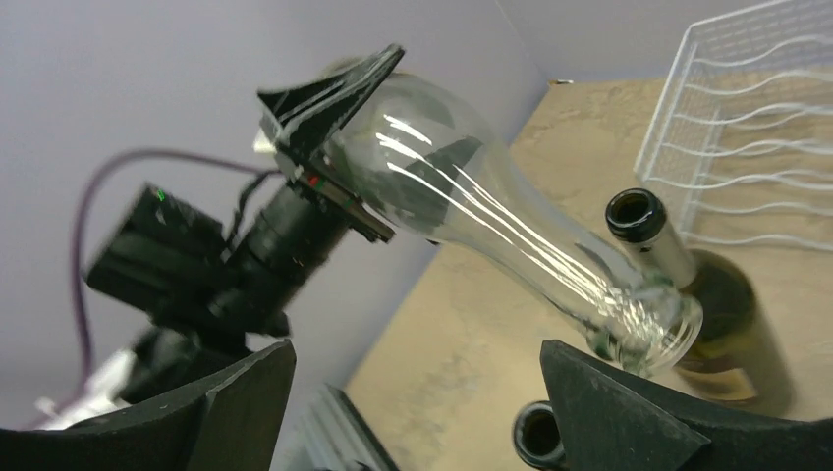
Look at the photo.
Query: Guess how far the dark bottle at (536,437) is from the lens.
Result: Around 19.2 cm.
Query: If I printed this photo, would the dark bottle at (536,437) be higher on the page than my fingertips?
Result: No.
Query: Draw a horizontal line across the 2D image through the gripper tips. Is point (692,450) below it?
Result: Yes.
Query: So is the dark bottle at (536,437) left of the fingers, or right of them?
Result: From what I can see, right.
